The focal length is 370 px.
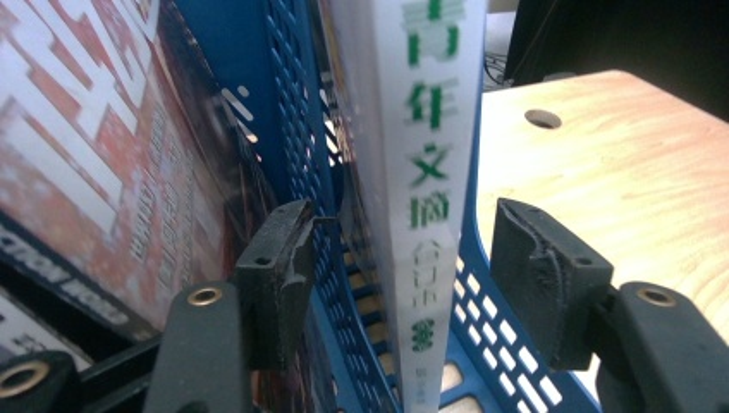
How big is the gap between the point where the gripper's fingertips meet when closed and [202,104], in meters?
0.111

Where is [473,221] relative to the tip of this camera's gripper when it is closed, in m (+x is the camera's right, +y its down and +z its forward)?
(0.053, 0.001, 0.103)

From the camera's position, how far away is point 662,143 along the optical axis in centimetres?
47.7

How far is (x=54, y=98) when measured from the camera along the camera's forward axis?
0.203ft

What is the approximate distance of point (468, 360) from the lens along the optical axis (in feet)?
0.851

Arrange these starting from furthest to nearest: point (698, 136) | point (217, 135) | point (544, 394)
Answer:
point (698, 136) → point (544, 394) → point (217, 135)

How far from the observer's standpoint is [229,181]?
16.5 centimetres

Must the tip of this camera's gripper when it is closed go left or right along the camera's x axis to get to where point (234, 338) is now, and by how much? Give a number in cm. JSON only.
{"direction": "left", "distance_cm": 2.9}

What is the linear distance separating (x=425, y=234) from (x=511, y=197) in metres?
0.345

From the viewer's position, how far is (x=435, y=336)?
11.5 cm

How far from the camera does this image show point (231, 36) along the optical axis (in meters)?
0.225

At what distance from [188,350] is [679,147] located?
607 millimetres

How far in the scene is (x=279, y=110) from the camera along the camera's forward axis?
0.258 meters

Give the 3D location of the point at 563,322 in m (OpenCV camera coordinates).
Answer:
(0.038, 0.023, 0.072)

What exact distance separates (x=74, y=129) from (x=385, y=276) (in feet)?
0.230

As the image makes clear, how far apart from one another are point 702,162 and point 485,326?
41.7 centimetres

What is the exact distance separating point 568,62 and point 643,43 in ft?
0.964

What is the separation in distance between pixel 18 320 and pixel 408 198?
7.0cm

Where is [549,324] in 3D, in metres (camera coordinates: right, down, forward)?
(0.038, 0.024, 0.076)

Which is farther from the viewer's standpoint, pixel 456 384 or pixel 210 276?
pixel 456 384

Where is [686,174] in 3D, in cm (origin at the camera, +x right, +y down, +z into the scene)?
(37.7, -3.7, 43.3)

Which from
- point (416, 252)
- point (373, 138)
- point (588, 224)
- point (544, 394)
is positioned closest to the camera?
point (373, 138)

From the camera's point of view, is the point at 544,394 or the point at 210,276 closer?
the point at 210,276

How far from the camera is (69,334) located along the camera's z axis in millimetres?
63

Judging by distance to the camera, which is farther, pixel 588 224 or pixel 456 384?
pixel 588 224

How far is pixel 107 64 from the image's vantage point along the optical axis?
0.085 meters

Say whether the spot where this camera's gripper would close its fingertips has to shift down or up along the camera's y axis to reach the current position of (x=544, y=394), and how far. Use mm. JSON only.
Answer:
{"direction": "down", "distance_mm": 93}
